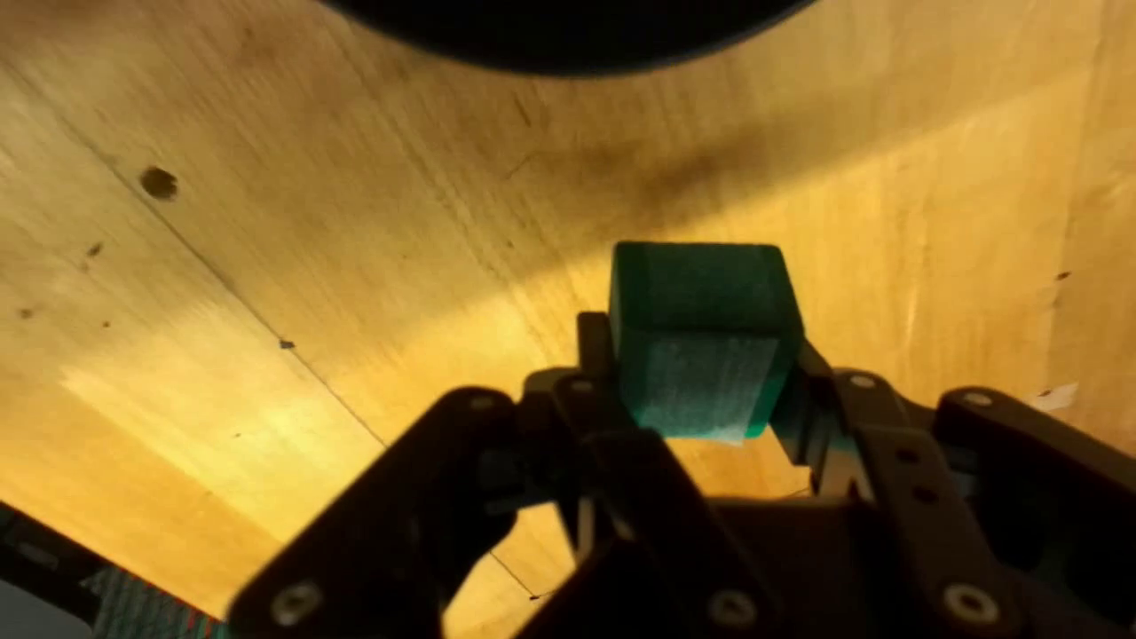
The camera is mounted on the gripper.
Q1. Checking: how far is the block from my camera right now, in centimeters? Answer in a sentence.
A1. That's 14.2 centimeters.

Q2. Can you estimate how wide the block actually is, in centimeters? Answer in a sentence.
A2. It's about 3.9 centimeters across.

